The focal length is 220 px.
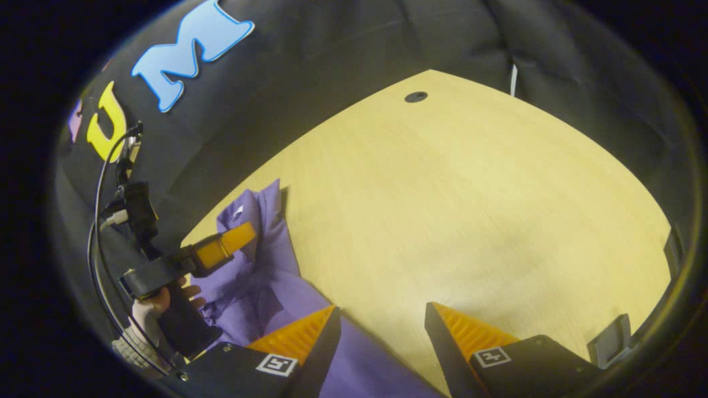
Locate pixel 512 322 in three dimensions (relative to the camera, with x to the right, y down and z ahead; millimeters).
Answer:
(143, 128, 128)

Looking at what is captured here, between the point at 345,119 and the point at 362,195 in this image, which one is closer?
the point at 362,195

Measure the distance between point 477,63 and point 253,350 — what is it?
2.738 feet

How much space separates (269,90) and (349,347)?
597 mm

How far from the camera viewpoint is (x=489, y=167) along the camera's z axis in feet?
0.792

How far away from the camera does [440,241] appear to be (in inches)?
8.62

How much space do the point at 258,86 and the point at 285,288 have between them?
509 mm

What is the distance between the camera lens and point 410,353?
15.6cm

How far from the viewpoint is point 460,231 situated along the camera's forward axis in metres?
0.215

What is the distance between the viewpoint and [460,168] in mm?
264

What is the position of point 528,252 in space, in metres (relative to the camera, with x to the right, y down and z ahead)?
(0.173, 0.059, 0.159)

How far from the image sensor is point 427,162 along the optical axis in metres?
0.300

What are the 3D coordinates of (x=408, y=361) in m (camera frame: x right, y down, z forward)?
(0.048, 0.180, 0.150)

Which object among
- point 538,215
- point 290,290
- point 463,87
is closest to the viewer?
point 538,215

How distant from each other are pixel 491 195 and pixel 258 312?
0.373 metres

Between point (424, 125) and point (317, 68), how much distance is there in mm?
328

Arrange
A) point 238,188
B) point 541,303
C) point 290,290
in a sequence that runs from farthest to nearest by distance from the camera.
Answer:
point 238,188
point 290,290
point 541,303

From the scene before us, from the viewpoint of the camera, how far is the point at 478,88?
36.0 cm

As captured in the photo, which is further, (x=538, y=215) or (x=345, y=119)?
(x=345, y=119)

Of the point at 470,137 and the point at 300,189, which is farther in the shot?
the point at 300,189

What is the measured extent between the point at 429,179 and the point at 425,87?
34.0 centimetres

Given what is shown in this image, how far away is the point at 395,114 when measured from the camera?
0.426m

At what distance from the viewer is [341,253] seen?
0.277 m
